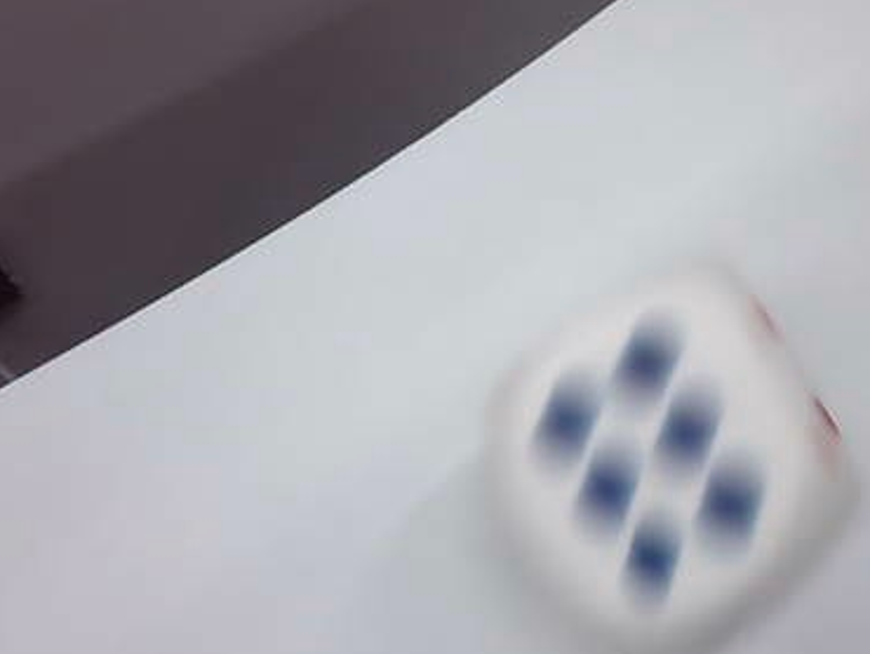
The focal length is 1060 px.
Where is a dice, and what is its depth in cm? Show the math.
Location: (666, 476)
Edges: (571, 322), (751, 611)
Span in the image = √((751 − 571)² + (611 − 322)²) = 340 px
Physical span ≈ 12.1 cm
Distance = focal length × physical span ÷ span in the image = 1060 × 12.1 ÷ 340 = 37.7 cm
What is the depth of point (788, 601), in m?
0.340
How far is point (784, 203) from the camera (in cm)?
43.1
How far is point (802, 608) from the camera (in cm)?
33.9
